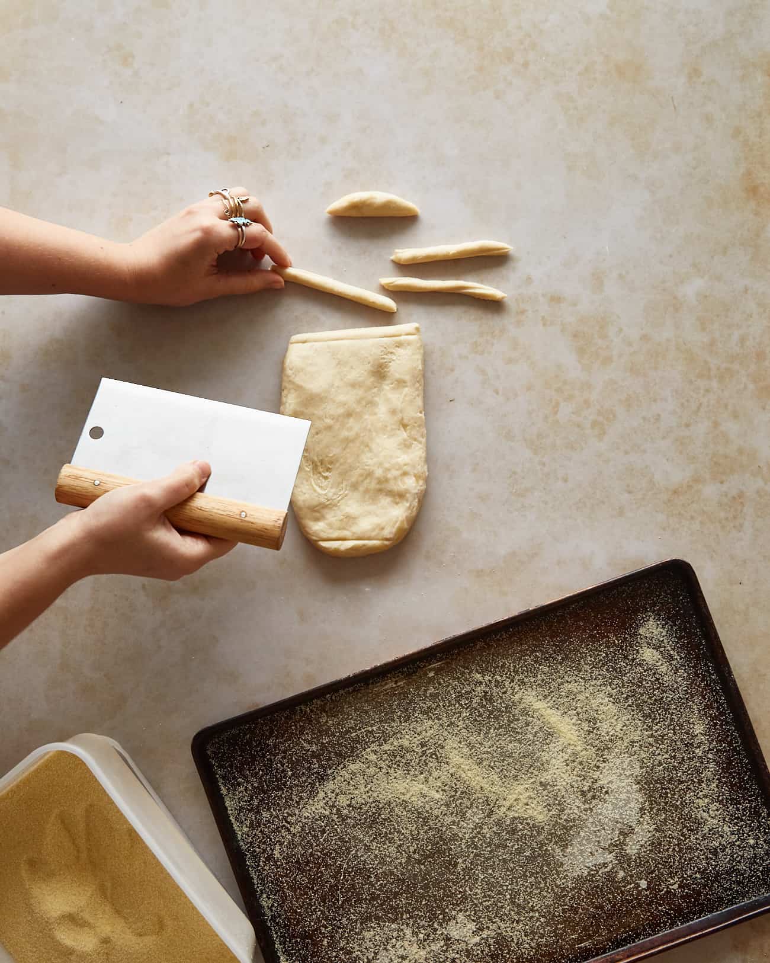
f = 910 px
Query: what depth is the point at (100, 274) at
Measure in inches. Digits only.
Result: 27.8
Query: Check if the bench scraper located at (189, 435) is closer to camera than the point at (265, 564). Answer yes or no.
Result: yes
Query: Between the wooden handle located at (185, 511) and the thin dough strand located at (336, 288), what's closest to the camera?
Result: wooden handle
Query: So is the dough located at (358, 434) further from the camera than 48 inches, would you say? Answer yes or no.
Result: no
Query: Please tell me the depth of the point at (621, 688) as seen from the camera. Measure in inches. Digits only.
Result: 28.4
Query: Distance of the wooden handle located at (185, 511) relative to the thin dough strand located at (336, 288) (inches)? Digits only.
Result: 9.2
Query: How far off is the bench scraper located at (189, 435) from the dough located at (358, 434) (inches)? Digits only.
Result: 5.7
